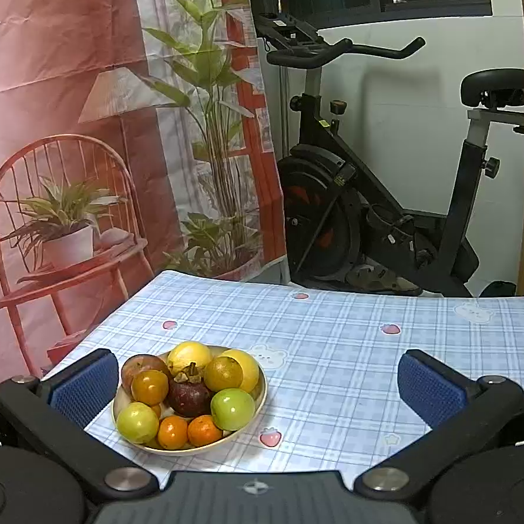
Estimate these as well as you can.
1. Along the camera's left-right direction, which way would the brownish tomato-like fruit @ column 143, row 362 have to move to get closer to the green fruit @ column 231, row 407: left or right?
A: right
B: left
A
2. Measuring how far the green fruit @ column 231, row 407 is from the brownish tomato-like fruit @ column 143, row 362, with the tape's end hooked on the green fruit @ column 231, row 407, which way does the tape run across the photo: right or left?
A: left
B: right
A
